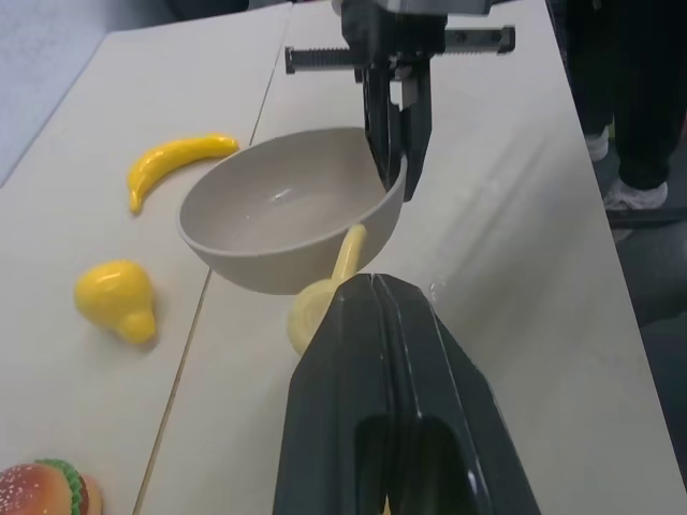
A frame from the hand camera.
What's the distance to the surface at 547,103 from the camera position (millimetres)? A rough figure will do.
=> 445 mm
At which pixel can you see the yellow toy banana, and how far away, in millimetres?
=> 175,160, 479 mm
